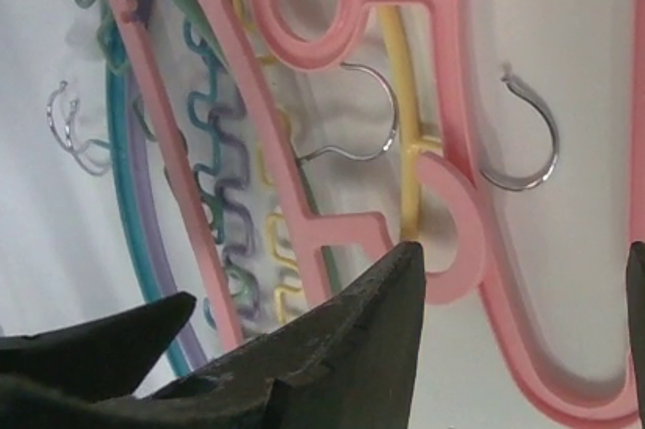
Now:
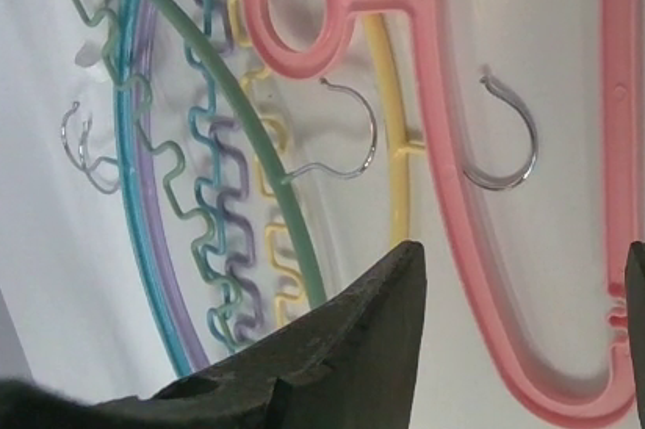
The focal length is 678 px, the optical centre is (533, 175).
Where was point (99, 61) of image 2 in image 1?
[91, 41]
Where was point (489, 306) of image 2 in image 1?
[503, 307]
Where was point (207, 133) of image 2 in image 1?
[206, 120]
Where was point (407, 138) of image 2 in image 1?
[421, 134]
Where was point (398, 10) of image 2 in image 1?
[416, 3]
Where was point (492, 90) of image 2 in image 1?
[513, 88]
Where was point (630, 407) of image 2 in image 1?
[637, 408]
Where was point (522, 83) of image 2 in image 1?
[545, 84]
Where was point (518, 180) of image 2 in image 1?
[537, 182]
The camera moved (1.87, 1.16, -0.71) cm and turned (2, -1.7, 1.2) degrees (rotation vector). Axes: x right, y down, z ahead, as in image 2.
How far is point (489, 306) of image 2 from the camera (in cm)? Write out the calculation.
Match in image 1: (503, 307)
Lens distortion: small
Without the rotation = (503, 307) rotated by (-2, 1.7, -1.2) degrees = (526, 332)
Shift in x = 526 - 489 = 37 px
Pixels from centre = 526 - 533 = -7 px
Depth = (focal length × move right - pixels from centre × move ahead) / shift = (678 × 1.87 - (-7) × (-0.71)) / 37 = (1267.86 - 4.97) / 37 = 1262.89 / 37 = 34.1 cm
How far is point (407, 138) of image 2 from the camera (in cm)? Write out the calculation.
Match in image 1: (421, 134)
Lens distortion: small
Without the rotation = (421, 134) rotated by (-2, 1.7, -1.2) degrees = (441, 160)
Shift in x = 441 - 407 = 34 px
Pixels from centre = 441 - 533 = -92 px
Depth = (focal length × move right - pixels from centre × move ahead) / shift = (678 × 1.87 - (-92) × (-0.71)) / 34 = (1267.86 - 65.32) / 34 = 1202.54 / 34 = 35.4 cm
